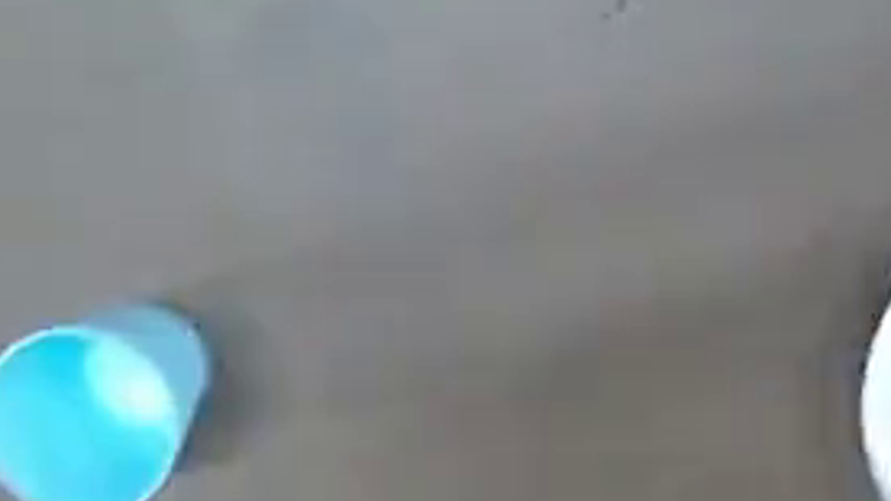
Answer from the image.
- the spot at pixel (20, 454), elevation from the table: 75 millimeters
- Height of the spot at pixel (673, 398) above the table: 0 millimeters
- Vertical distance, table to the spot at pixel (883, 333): 15 millimeters
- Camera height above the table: 532 millimeters
